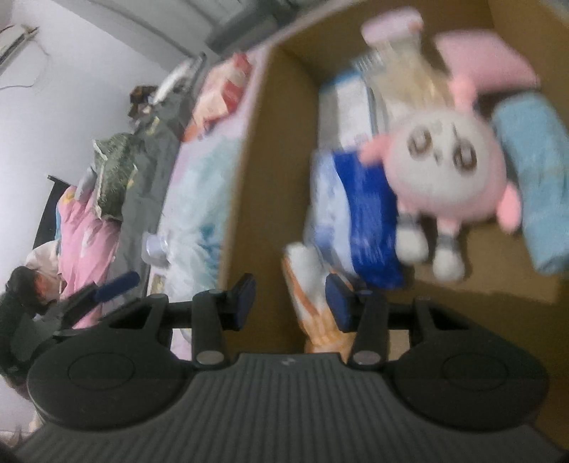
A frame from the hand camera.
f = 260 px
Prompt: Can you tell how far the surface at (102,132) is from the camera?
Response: Around 224.6 centimetres

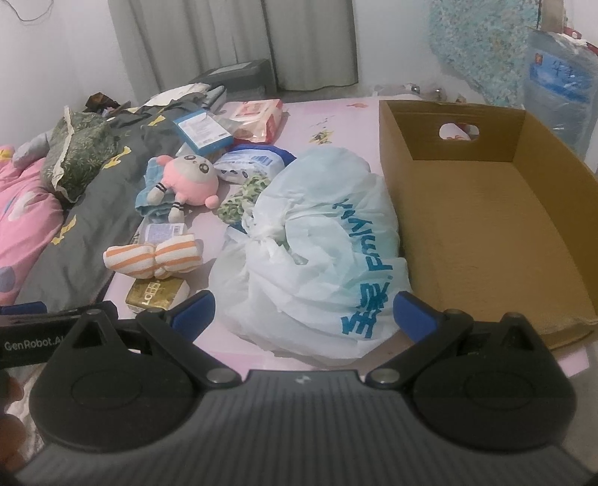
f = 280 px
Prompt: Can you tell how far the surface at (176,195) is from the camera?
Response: Around 39.7 centimetres

